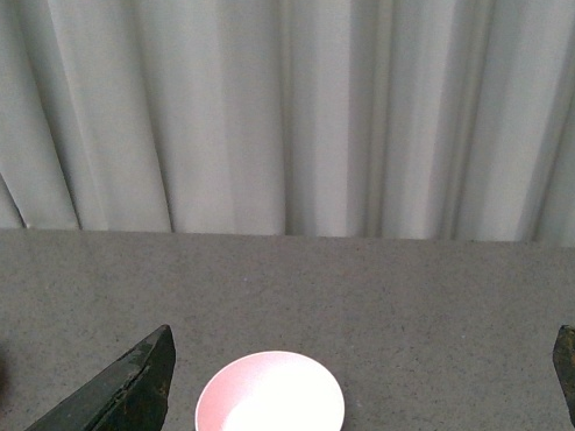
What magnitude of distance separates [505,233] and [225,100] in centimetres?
45.4

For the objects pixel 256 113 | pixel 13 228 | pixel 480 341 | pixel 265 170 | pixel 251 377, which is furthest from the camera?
pixel 13 228

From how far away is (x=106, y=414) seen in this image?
74mm

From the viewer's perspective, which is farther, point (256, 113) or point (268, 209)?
point (268, 209)

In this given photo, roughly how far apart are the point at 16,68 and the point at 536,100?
2.157 feet

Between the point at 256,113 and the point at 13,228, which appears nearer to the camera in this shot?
the point at 256,113

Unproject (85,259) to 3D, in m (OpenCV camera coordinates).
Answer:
(-0.280, 0.061, 0.661)

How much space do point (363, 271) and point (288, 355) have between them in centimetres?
21.4

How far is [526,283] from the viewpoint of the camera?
576 mm

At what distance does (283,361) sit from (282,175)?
1.003 ft

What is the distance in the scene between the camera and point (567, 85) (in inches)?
22.70

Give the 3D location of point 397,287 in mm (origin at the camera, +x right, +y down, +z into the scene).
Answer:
(140, 91, 578)

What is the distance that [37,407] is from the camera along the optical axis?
0.44 m

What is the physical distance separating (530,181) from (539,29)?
0.20 m

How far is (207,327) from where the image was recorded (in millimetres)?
530

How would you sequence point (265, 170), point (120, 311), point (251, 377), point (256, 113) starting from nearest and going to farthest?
point (251, 377)
point (120, 311)
point (256, 113)
point (265, 170)

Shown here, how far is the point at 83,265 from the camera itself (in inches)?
25.46

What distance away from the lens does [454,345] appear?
485 mm

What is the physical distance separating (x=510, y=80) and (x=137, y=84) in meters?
0.48

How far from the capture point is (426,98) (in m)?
0.60

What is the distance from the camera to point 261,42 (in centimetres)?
57.1

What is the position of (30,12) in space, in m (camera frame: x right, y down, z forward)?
(-0.310, -0.246, 0.588)

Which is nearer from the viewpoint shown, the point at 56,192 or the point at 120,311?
the point at 120,311
